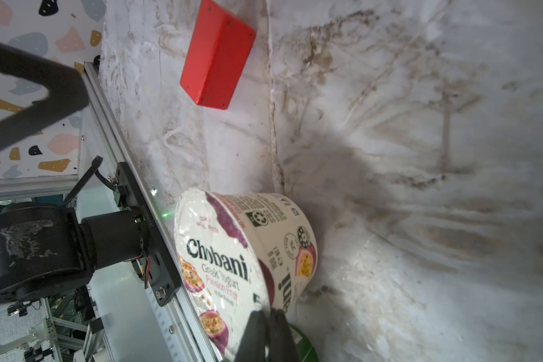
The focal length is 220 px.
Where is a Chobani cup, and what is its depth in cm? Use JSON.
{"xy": [243, 237], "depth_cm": 9.1}
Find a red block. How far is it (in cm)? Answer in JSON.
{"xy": [223, 37], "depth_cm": 14.2}
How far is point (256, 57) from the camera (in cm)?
16.0
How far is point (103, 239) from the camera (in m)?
0.266
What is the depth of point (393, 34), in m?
0.107
